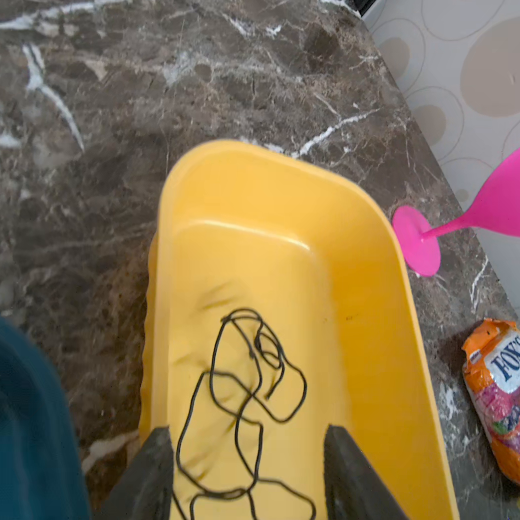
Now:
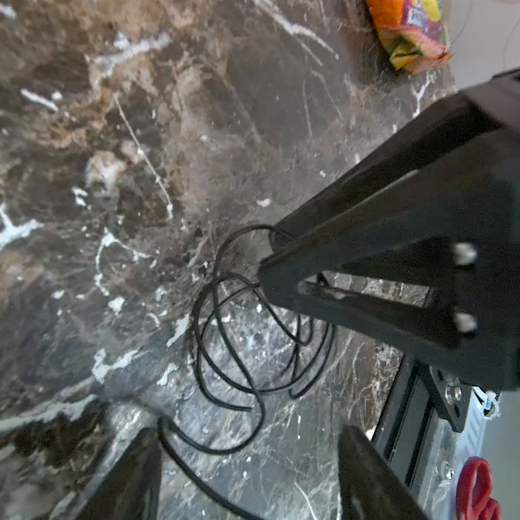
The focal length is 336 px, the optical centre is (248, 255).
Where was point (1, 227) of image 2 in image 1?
out of view
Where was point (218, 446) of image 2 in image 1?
out of view
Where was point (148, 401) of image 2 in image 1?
out of view
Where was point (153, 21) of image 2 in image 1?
out of view
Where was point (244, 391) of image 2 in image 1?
out of view
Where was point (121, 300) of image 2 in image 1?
out of view
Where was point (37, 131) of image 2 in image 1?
out of view
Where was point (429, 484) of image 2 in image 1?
out of view
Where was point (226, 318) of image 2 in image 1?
out of view
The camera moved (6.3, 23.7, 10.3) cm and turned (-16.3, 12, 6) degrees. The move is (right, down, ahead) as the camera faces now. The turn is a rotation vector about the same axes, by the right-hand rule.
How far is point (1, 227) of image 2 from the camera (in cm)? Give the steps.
Same point in image 1: out of view, so can't triangulate
Depth by eye ≈ 9.6 cm
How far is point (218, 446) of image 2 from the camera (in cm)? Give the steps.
Same point in image 1: out of view, so can't triangulate
Depth by eye ≈ 13.1 cm
